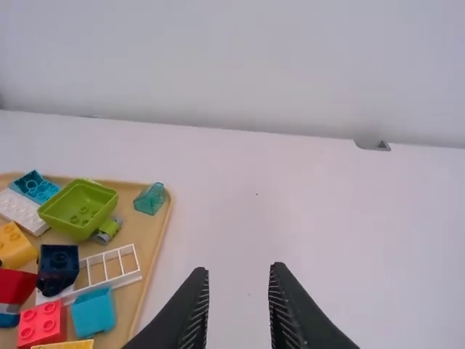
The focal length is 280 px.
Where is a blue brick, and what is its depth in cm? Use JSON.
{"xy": [35, 187], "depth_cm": 38.5}
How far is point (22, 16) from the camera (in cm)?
47.7
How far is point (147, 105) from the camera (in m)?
0.570
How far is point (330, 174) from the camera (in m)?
0.477
